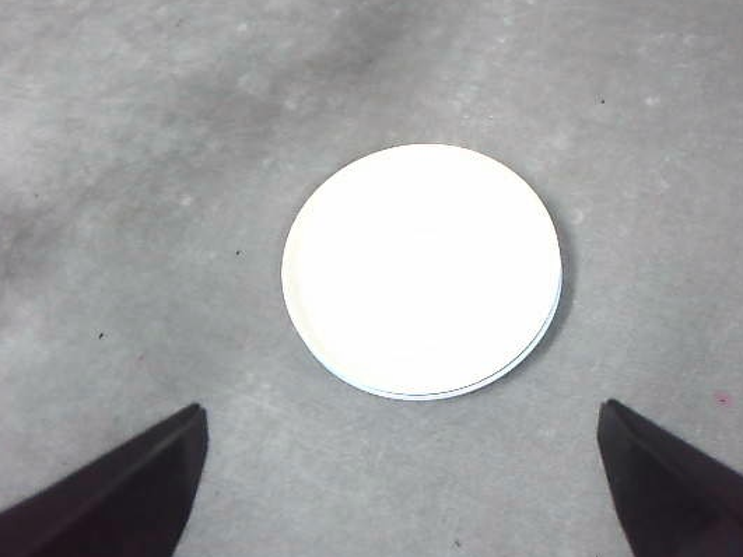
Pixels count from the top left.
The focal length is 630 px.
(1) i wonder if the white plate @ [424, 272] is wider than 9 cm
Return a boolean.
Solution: true
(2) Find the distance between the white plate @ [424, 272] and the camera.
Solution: Roughly 48.4 cm.
